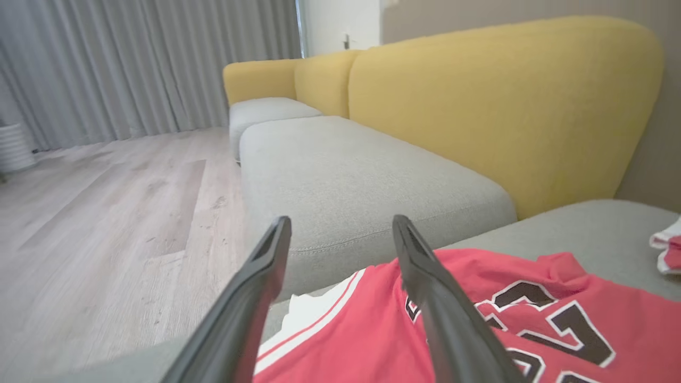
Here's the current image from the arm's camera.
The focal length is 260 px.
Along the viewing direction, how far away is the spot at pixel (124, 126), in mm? 2724 millimetres.
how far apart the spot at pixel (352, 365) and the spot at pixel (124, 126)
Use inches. 140.8 inches.
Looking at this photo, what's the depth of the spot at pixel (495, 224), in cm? 54.3 centimetres.
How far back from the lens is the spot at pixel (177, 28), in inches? 101.1 inches.
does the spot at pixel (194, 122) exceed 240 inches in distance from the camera No.
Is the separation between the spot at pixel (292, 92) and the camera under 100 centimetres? No.
